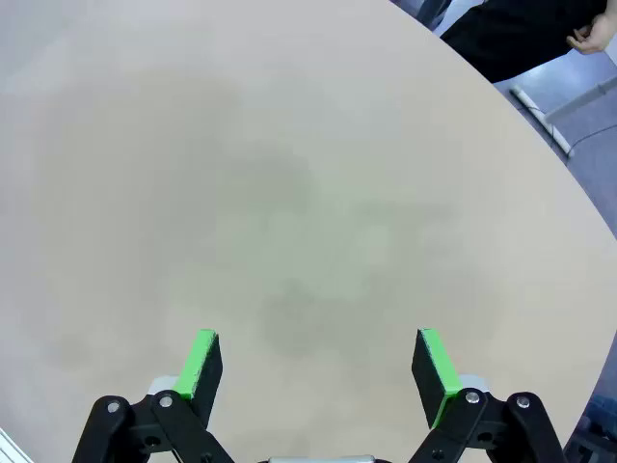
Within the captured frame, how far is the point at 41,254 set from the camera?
23.0 cm

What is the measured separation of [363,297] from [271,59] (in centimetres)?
22.2

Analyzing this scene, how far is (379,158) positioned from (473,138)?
0.112m

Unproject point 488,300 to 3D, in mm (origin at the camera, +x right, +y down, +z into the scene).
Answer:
(167, 58, 295)

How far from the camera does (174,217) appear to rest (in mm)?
254

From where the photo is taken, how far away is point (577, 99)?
1258mm

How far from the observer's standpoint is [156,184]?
0.835 ft

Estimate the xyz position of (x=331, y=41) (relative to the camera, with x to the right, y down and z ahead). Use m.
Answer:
(0.020, -0.188, 0.299)

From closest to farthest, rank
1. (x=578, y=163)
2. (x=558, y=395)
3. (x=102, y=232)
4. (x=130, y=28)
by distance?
1. (x=102, y=232)
2. (x=130, y=28)
3. (x=558, y=395)
4. (x=578, y=163)

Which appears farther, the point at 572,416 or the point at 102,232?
the point at 572,416

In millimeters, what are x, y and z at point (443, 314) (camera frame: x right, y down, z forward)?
(117, 66, 285)

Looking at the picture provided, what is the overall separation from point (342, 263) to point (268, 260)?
0.058 m

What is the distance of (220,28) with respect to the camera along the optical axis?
0.280 meters

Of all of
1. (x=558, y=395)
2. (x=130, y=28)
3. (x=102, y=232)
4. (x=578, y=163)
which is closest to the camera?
(x=102, y=232)

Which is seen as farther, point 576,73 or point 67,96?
point 576,73

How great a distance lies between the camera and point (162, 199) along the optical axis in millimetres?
254

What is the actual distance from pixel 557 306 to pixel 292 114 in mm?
340

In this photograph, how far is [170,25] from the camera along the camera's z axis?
0.894ft

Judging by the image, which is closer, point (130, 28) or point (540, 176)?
point (130, 28)

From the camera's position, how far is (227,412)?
24.3cm

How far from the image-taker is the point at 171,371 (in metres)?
0.239

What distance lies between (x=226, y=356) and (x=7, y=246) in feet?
0.715

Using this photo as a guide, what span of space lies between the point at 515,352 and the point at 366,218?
0.206 m
